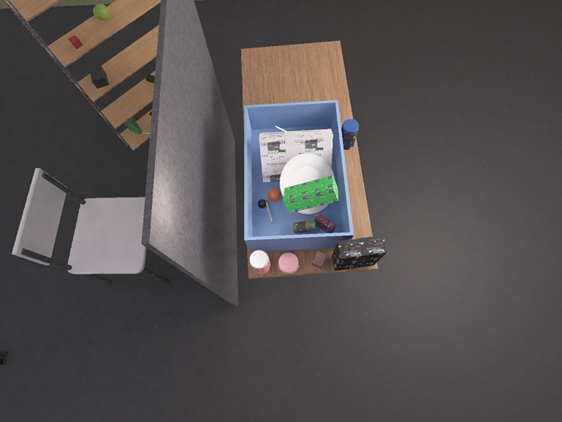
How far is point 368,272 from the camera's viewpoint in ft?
7.507

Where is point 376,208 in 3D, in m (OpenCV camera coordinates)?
(0.655, -0.015, 2.442)

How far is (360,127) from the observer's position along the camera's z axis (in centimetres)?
267.9

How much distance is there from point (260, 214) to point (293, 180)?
0.687ft

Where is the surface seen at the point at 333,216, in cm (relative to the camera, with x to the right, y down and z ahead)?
(22.3, 2.2, 149.9)

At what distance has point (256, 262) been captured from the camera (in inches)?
52.40

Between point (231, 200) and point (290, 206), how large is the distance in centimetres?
99.7

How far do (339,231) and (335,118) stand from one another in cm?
48.1

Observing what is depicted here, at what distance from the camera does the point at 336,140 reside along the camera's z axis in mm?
1525

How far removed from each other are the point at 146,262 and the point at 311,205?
1490 millimetres

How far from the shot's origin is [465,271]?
2268mm

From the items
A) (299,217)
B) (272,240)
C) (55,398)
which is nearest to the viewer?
(272,240)

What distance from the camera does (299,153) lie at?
145.8 centimetres

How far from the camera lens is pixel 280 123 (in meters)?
1.633

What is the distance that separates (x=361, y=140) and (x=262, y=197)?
1.371 m

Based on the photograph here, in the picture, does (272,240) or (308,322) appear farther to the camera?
(308,322)

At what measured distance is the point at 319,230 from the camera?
147.9cm

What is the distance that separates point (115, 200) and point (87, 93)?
2.343 ft

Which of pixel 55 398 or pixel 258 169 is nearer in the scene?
pixel 258 169

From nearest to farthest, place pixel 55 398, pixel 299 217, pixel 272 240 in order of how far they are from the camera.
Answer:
pixel 272 240 < pixel 299 217 < pixel 55 398

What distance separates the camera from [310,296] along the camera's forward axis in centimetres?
224.7

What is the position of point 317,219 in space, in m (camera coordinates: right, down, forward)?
(0.147, 0.035, 1.417)
